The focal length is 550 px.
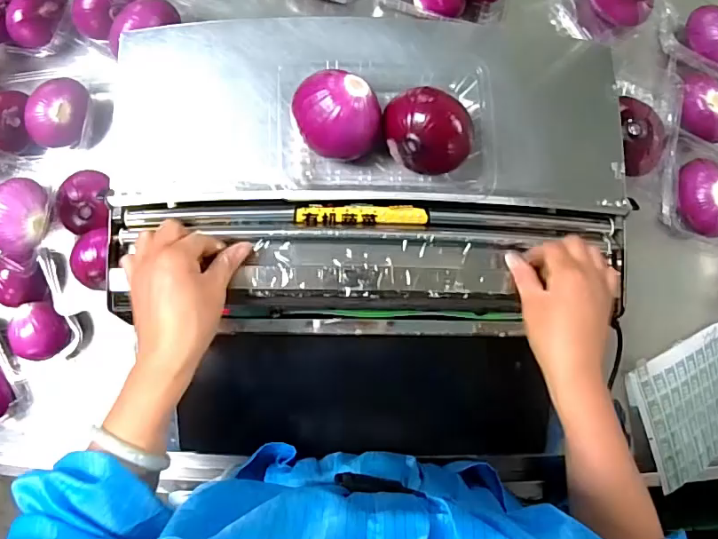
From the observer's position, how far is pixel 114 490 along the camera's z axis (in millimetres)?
336

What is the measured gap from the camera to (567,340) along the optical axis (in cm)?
41.5

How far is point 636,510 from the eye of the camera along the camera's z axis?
0.363m

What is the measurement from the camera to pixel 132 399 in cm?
37.8

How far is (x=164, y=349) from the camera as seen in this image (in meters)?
0.389

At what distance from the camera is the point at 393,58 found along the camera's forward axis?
0.470 metres

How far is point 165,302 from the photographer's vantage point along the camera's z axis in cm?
39.7

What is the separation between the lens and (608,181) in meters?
0.487

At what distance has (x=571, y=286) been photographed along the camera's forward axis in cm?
42.1
